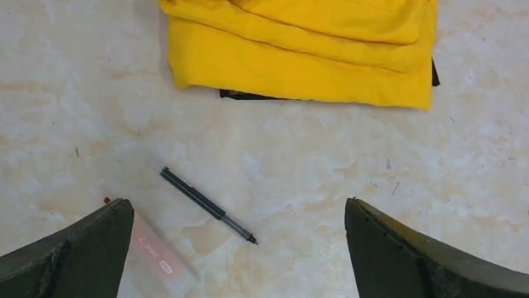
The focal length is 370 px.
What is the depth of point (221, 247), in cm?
31.9
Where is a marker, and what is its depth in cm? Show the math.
Location: (215, 211)
Edge pixels: (162, 170), (257, 243)
Apparent size = √((257 - 162)² + (243 - 170)²) = 120 px
Real size ≈ 10.4 cm
Depth = focal length · real size / apparent size = 370 · 10.4 / 120 = 32.1 cm
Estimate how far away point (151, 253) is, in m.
0.30
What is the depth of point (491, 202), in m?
0.36
